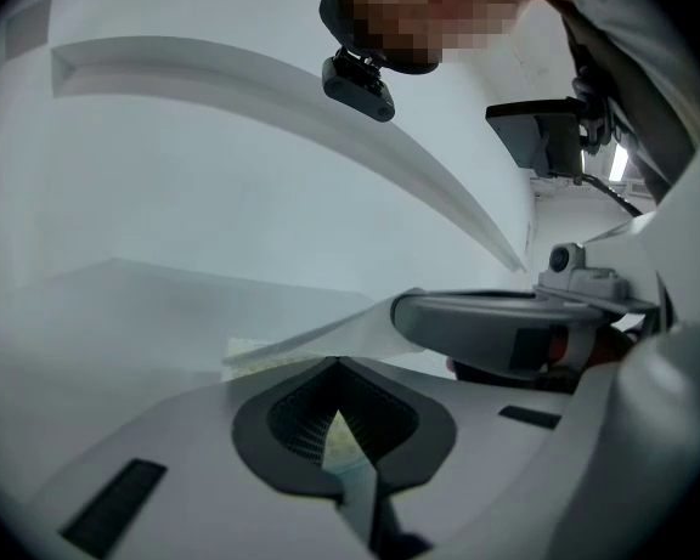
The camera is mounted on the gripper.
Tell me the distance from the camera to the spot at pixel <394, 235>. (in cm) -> Somewhere near 95.9cm.
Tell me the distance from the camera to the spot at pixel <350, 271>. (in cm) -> Somewhere near 85.0cm.
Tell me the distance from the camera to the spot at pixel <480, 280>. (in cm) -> Somewhere near 189.0cm.
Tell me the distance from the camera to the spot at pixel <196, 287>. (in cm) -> Somewhere near 49.9cm.
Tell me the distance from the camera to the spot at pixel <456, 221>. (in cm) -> Somewhere near 132.1cm.
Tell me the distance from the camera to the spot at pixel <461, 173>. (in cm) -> Somewhere near 98.9cm.
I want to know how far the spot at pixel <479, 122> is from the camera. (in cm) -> That's 111.8cm.
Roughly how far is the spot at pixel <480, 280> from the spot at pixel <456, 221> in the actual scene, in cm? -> I get 98.2cm.
